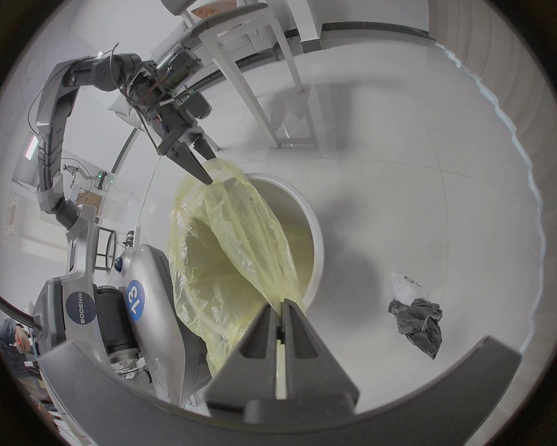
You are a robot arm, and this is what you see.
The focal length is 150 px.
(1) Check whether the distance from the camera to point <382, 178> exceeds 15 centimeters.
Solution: Yes
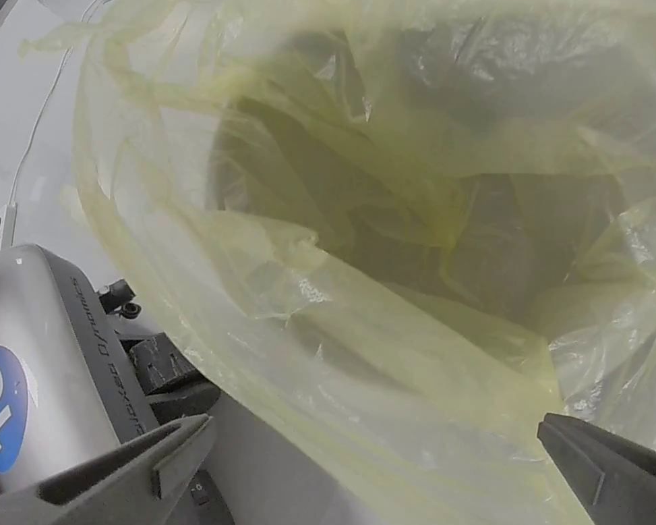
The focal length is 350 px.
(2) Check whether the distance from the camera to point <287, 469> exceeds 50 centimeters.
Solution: No
